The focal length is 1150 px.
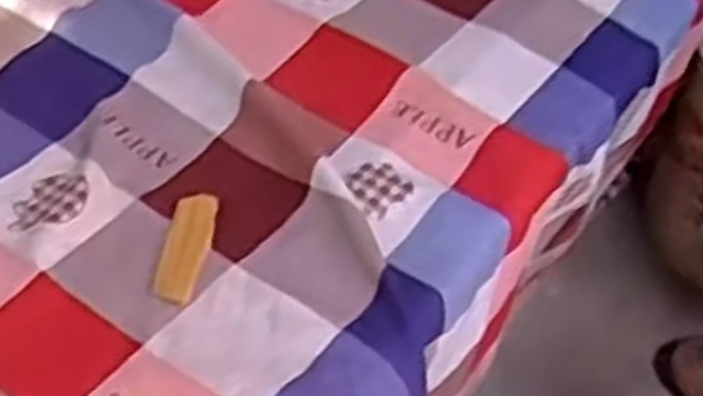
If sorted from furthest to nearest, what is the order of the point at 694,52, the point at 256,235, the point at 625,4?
the point at 694,52 > the point at 625,4 > the point at 256,235

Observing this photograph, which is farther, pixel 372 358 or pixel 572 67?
pixel 572 67

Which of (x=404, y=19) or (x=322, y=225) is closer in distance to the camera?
(x=322, y=225)

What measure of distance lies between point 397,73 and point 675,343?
17.87 inches

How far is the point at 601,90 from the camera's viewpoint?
30.49 inches

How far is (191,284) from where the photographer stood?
0.615 metres

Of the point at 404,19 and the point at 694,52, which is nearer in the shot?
the point at 404,19

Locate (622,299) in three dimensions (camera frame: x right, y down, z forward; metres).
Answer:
(0.255, 0.096, 1.111)

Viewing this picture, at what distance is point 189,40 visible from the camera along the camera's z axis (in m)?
0.747

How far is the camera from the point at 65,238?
0.626 m

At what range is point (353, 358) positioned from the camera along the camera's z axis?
601 millimetres

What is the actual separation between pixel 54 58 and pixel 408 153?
235 mm

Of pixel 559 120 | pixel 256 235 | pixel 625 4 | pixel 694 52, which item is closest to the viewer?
pixel 256 235

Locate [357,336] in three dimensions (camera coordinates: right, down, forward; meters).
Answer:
(0.003, 0.073, 0.613)

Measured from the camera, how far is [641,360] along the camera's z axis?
3.529 ft

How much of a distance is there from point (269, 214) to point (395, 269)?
0.079m

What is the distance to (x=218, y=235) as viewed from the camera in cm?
64.3

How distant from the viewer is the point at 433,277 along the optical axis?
0.660 meters

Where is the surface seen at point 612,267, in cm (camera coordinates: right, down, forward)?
(24.9, 6.7, 112.5)

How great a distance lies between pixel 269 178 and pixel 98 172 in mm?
100

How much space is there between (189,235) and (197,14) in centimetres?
19.6

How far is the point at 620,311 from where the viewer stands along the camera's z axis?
1105 mm

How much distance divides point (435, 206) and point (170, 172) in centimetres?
15.6
